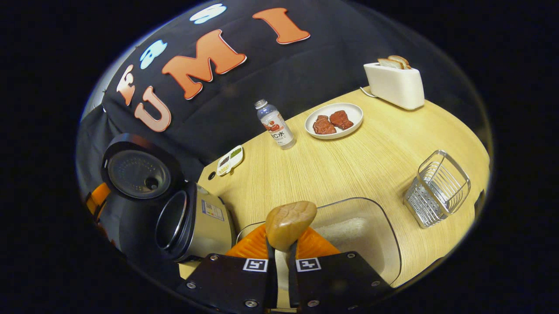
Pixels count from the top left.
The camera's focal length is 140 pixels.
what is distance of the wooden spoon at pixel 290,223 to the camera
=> 8.6 cm.
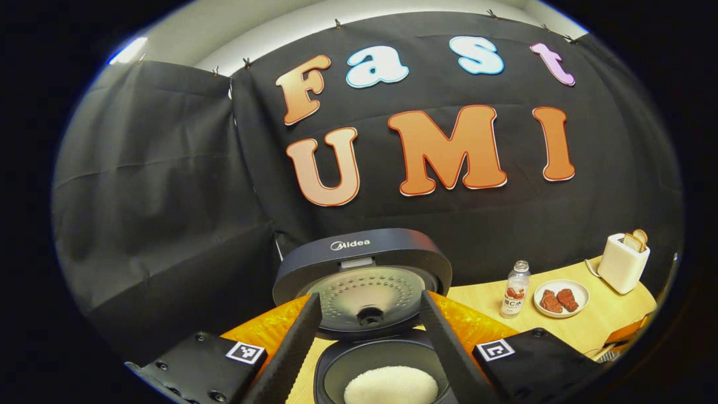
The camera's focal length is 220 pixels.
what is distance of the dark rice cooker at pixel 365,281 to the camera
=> 24.4 cm.
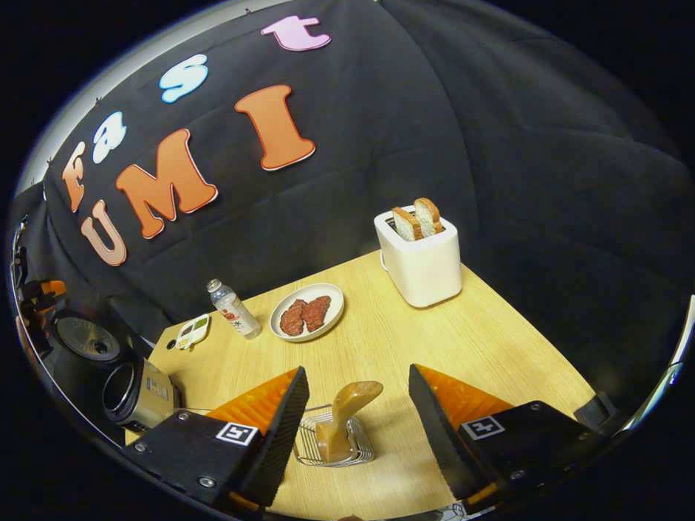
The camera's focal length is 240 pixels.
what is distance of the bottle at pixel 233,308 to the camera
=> 52.2 cm.
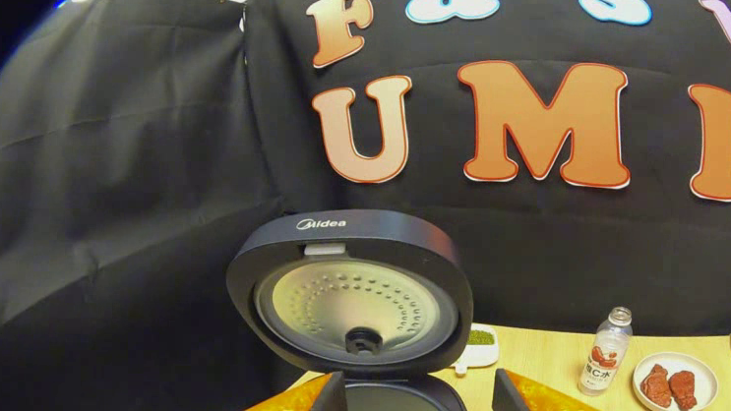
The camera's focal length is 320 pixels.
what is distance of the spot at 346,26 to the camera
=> 79.0 cm.
